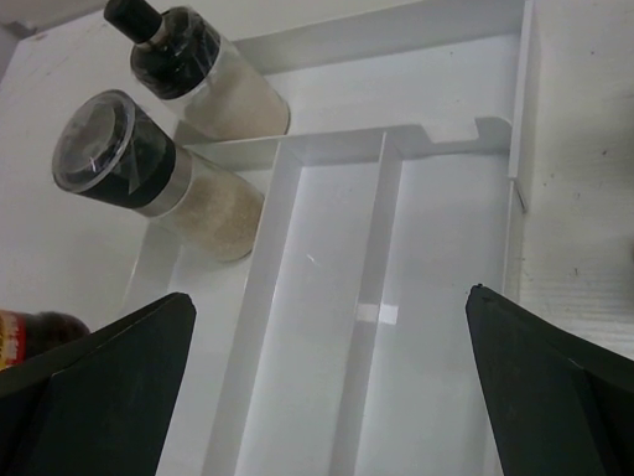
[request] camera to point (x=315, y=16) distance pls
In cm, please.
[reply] 42.7 centimetres
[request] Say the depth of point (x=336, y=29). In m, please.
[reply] 0.357 metres
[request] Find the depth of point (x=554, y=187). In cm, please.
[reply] 27.4 centimetres
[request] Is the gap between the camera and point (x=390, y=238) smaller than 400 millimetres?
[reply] yep
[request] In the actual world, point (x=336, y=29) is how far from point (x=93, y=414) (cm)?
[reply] 32.8 centimetres
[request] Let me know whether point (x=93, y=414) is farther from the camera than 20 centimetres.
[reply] nope
